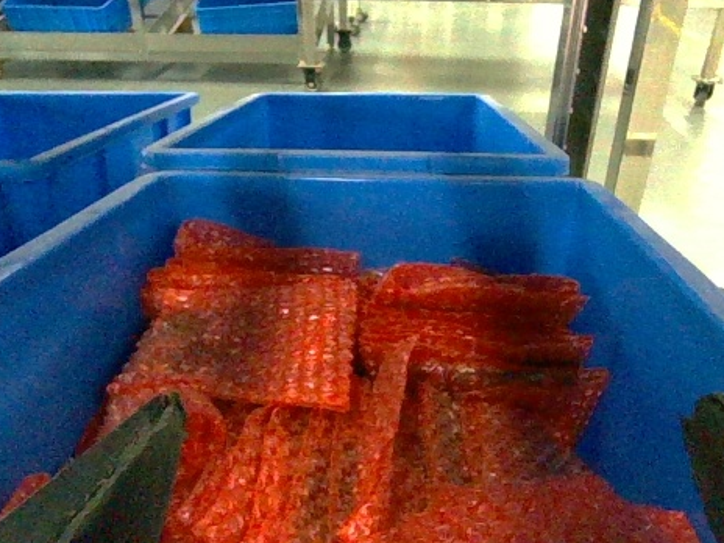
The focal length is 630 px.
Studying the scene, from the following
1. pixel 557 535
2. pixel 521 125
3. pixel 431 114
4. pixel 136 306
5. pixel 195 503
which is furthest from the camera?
pixel 431 114

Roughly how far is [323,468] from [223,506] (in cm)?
5.8

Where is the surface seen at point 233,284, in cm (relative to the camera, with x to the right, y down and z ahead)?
(-8.9, 0.9, 43.6)

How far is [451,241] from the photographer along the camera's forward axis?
1.626 feet

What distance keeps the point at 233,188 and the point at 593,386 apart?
296 millimetres

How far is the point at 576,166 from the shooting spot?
2.515ft

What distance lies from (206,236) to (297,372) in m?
0.155

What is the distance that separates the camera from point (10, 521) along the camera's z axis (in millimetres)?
70

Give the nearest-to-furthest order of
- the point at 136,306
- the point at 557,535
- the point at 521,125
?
1. the point at 557,535
2. the point at 136,306
3. the point at 521,125

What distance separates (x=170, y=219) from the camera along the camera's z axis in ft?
1.597

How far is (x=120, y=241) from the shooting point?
0.411 metres

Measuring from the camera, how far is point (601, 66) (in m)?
0.718

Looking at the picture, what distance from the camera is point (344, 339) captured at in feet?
1.215

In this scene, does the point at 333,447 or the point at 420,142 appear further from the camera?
the point at 420,142

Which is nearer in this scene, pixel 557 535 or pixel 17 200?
pixel 557 535

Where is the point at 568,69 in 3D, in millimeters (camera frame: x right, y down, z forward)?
(243, -239, 728)

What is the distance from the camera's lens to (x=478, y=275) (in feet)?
1.339

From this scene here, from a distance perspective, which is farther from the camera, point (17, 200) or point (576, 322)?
point (17, 200)

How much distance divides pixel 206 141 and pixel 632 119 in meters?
0.489

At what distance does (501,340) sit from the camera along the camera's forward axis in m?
0.391

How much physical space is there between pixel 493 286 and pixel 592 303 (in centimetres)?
7.1

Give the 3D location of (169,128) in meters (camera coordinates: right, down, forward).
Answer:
(-0.255, -0.190, 0.831)

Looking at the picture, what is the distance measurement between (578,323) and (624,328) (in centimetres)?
7.8
